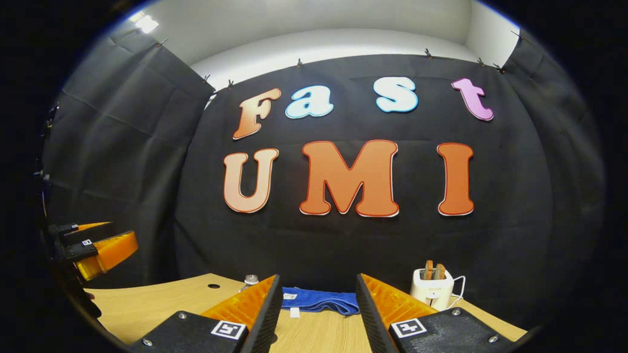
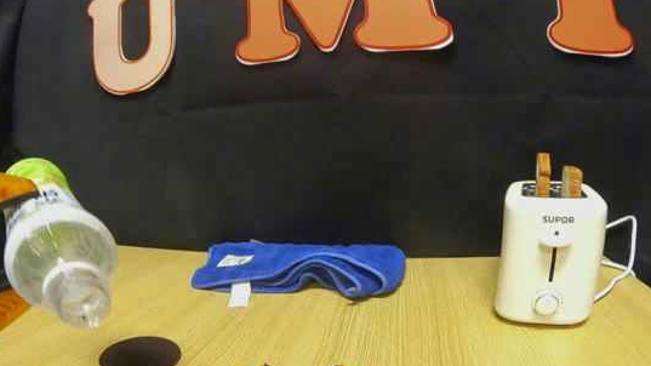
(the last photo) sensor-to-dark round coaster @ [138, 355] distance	35.4 centimetres
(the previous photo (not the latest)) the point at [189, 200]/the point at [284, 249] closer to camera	the point at [284, 249]
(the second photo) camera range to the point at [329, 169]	60.9 centimetres
